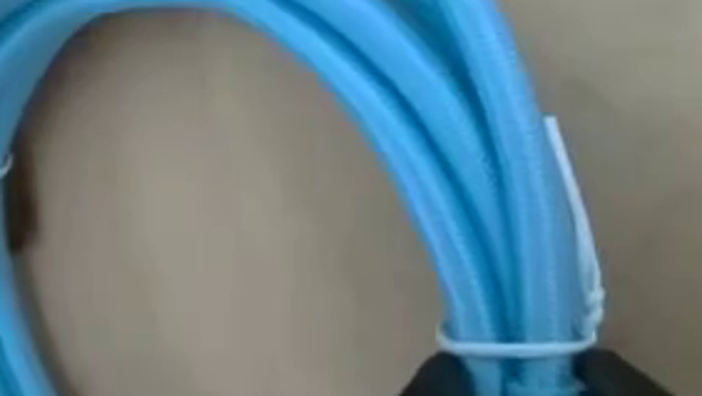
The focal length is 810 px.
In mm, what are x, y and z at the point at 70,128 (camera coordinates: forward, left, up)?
(154, 50, 12)

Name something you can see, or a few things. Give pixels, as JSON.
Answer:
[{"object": "white tie", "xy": [521, 349]}]

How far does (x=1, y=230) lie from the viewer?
15.5cm

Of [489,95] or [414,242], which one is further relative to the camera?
[414,242]

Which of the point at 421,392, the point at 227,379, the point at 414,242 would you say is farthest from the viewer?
the point at 227,379

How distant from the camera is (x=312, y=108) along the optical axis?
0.126 meters

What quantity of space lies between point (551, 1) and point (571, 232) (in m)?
0.031

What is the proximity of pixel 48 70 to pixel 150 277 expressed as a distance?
43 millimetres

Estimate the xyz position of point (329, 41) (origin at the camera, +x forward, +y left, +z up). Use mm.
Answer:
(106, 2, 20)

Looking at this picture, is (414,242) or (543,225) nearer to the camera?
(543,225)

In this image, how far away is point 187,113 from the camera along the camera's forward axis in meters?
0.139

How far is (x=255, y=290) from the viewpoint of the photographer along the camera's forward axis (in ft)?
0.446

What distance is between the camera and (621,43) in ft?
0.331

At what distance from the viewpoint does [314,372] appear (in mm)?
131

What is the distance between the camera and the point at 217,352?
0.142 meters

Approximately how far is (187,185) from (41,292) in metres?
0.045

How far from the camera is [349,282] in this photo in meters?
0.126
